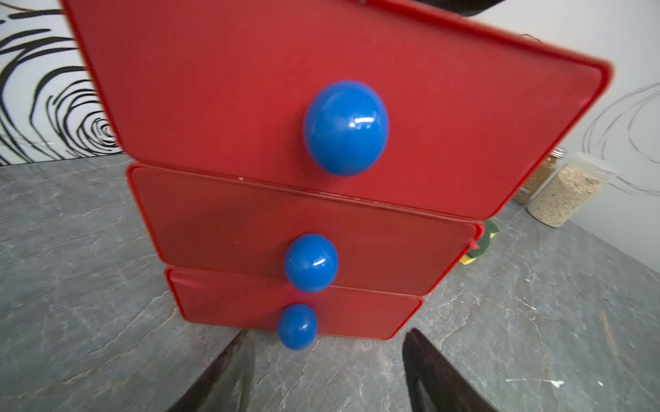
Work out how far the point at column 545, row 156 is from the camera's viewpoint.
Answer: 10.4 cm.
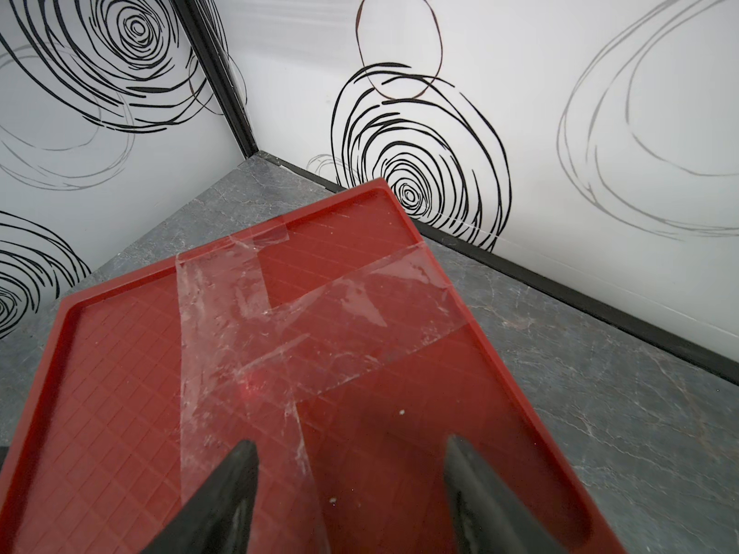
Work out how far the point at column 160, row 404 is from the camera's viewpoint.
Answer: 12.5 cm.
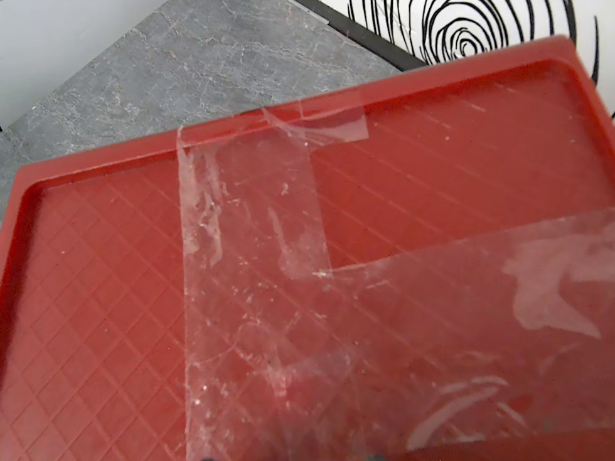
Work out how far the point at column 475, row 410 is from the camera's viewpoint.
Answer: 9.7 cm.
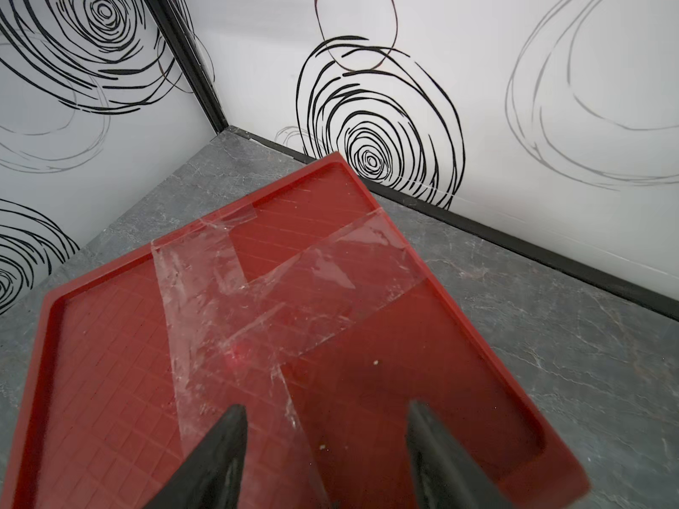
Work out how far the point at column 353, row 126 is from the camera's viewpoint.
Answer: 47.5 cm.
